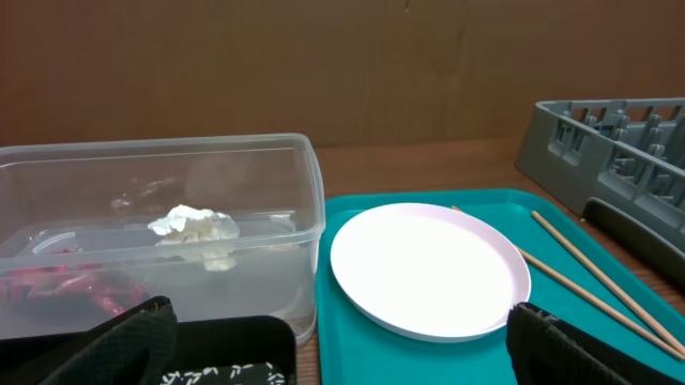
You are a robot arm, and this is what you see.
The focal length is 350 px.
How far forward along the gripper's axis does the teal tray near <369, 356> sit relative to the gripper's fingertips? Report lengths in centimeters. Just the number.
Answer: 11
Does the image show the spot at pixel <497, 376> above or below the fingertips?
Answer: below
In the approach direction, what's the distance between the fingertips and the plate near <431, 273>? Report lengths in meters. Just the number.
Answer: 0.20
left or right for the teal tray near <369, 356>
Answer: right
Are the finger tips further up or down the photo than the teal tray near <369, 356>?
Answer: up
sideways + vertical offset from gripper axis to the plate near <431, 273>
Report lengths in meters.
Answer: right by 0.09; down by 0.15
